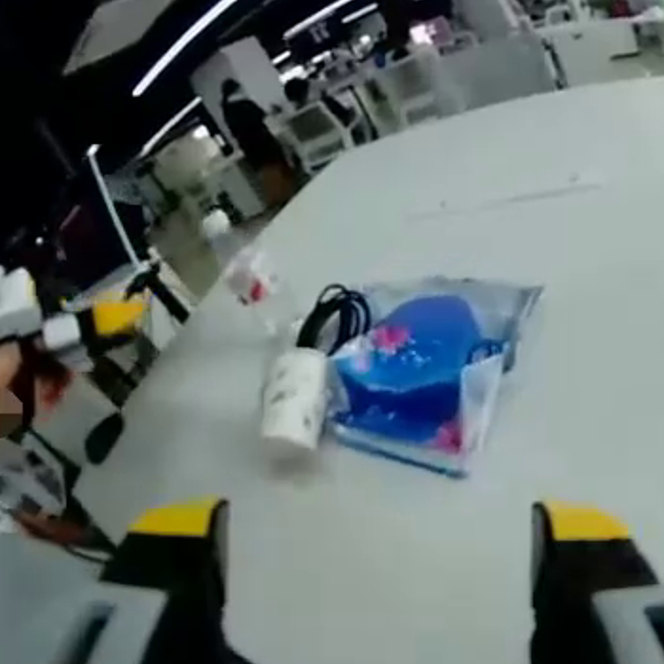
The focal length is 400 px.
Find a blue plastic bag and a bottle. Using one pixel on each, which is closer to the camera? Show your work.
Blue plastic bag: at (416, 382), depth ≈ 29.2 cm
Bottle: at (247, 270), depth ≈ 43.8 cm
Depths: 29.2 < 43.8
Closer to the camera: blue plastic bag
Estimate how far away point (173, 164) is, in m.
5.003
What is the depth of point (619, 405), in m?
0.232
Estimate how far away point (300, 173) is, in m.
3.443
